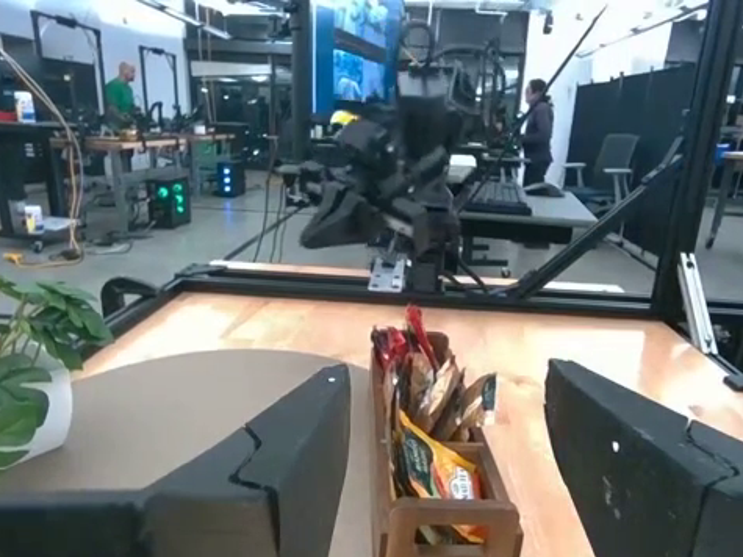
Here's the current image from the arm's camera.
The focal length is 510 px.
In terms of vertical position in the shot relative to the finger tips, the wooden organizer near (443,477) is further down.
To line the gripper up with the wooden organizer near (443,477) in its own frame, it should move 2 cm right and 16 cm down.
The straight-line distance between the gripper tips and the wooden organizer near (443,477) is 22 cm.
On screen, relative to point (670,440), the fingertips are higher.
